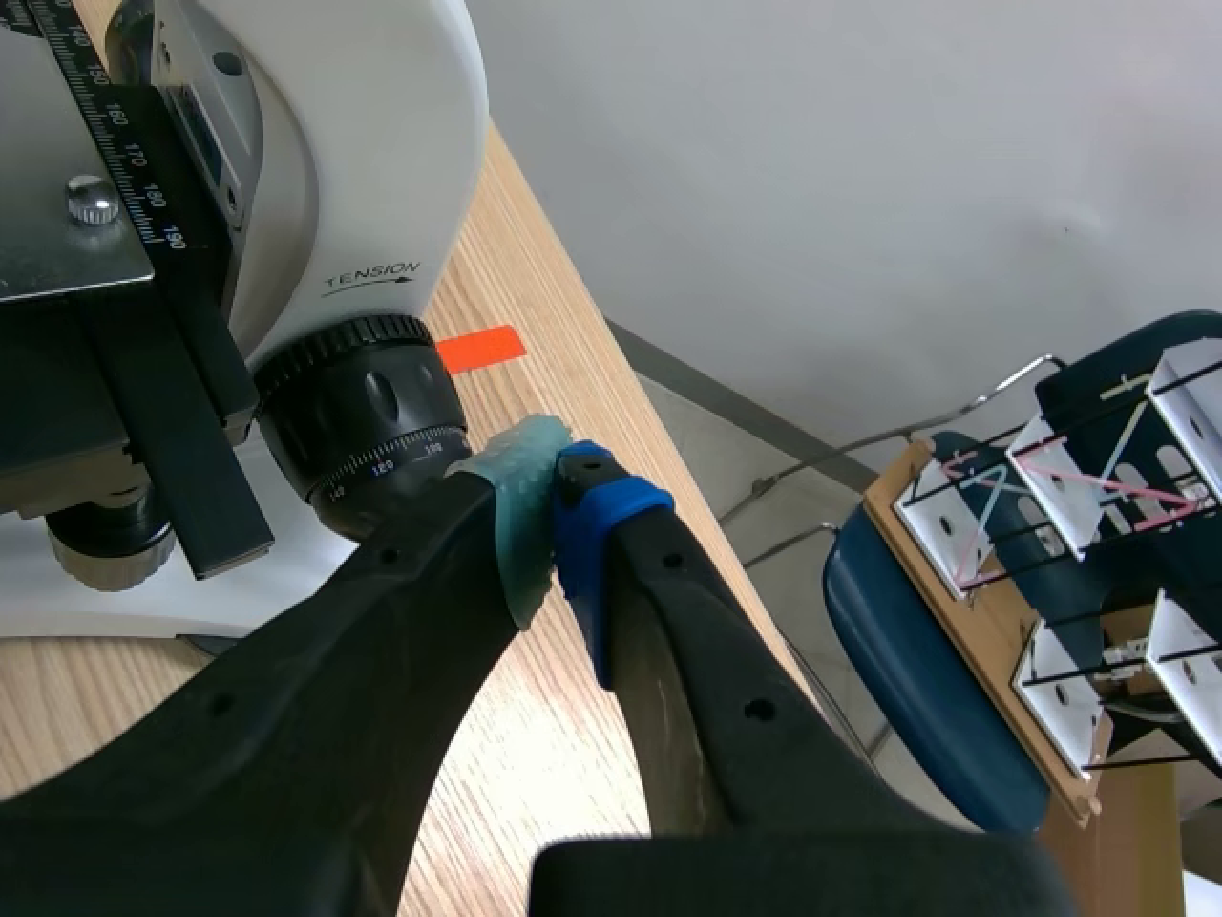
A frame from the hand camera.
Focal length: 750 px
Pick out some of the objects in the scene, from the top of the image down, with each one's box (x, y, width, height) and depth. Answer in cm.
1. white microscope: [0, 0, 489, 646], 16.5 cm
2. wooden board: [0, 130, 804, 785], 34.0 cm
3. blue chair: [1035, 311, 187, 329], 105.4 cm
4. orange tape strip: [437, 325, 88, 49], 41.8 cm
5. wooden board: [865, 443, 246, 382], 101.9 cm
6. blue chair: [823, 506, 225, 327], 94.7 cm

